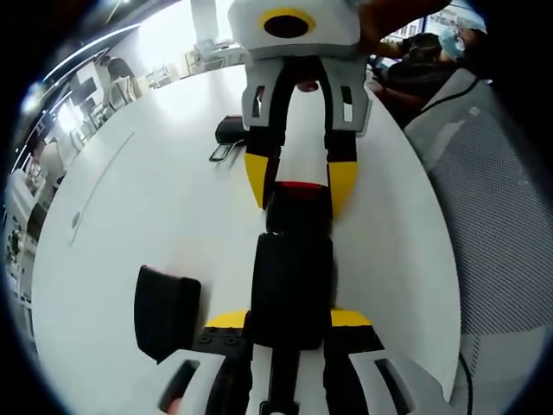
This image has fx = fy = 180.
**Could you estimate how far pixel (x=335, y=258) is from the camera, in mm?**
around 138 millimeters

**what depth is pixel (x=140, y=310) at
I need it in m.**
around 0.091 meters

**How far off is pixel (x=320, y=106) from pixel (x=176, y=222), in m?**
around 0.265 meters

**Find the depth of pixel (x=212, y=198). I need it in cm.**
around 16.9 centimeters

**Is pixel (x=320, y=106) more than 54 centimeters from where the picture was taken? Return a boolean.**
false

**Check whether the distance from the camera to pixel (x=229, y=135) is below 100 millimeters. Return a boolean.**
false

